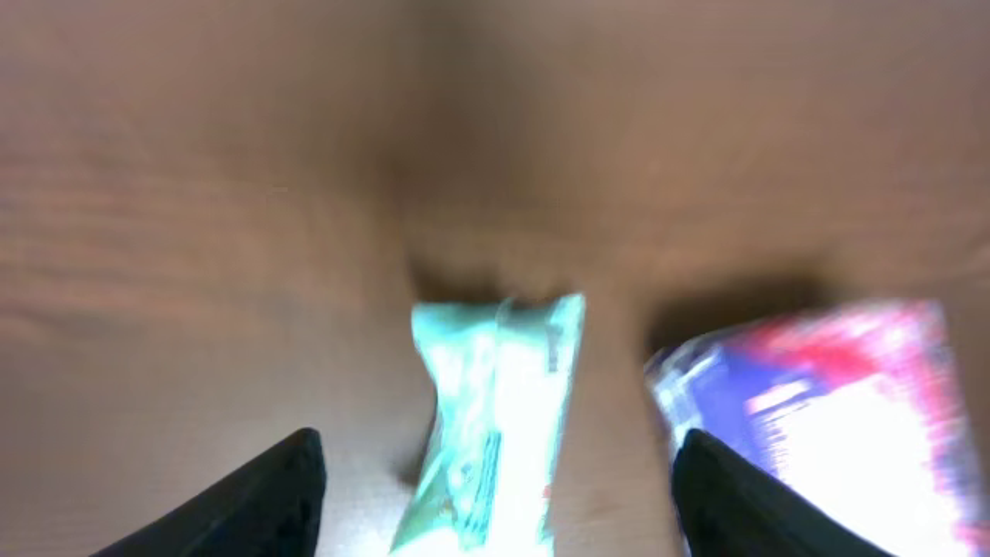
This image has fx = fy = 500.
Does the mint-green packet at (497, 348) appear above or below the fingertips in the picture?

The mint-green packet at (497, 348) appears above the fingertips in the picture.

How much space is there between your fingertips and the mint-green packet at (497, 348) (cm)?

10.2cm, roughly.

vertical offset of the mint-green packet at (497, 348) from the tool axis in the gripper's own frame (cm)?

Go 3.9cm down.

